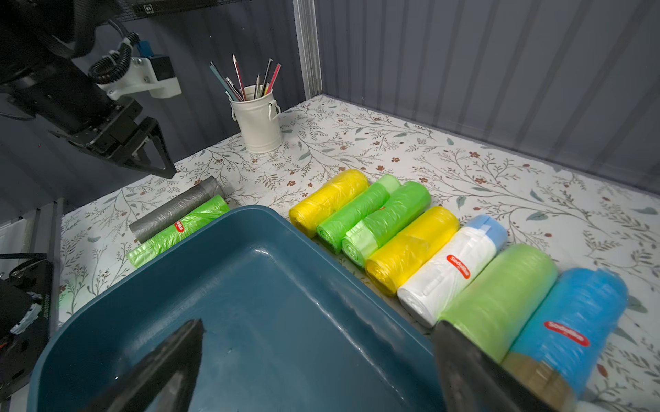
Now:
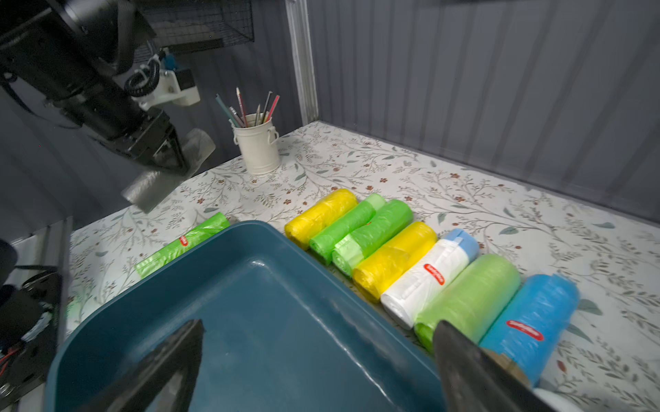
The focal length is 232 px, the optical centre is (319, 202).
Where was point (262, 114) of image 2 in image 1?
[262, 86]
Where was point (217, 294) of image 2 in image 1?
[218, 284]
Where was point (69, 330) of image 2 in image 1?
[61, 322]
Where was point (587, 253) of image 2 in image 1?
[627, 242]
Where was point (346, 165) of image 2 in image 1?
[354, 143]
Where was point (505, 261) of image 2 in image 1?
[538, 252]
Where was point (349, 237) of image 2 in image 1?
[361, 224]
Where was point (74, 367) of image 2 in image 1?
[61, 370]
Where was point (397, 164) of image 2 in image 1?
[410, 142]
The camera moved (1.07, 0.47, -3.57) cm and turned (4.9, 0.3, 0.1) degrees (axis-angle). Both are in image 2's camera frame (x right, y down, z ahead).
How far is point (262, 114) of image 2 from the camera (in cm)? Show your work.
In image 1: (262, 86)
Lens distortion: small, but non-square pixels can throw off triangulation
Depth by eye ≈ 58.5 cm
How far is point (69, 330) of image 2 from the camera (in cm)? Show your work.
In image 1: (61, 322)
Lens distortion: small, but non-square pixels can throw off triangulation
Depth by eye ≈ 32.3 cm
